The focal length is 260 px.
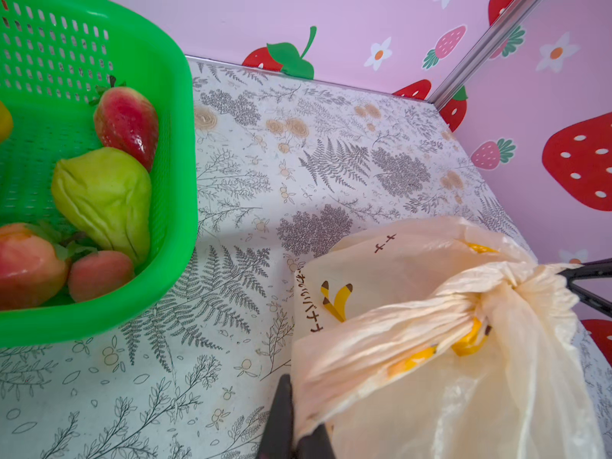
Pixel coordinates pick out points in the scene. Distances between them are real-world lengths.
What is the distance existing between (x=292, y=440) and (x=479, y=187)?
67.5 cm

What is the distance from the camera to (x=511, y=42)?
2.025 ft

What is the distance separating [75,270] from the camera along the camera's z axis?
6.78 inches

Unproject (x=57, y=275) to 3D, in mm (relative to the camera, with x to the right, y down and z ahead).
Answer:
(-165, 28, 161)

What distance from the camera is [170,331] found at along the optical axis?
215mm

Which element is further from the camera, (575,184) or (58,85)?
(575,184)

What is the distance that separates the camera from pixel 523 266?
155mm

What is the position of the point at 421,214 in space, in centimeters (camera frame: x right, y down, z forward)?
(19.9, -2.2, 45.5)

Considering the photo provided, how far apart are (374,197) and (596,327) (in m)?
0.550

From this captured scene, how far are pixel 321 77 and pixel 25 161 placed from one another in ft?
1.618

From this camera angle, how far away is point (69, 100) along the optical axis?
9.95 inches

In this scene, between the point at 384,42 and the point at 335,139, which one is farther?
the point at 384,42

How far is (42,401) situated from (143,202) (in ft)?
0.485

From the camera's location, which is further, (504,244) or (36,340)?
(504,244)

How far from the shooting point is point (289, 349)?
251 mm

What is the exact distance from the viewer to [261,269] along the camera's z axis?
0.278m

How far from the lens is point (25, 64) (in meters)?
0.225

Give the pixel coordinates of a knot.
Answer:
[495,293]
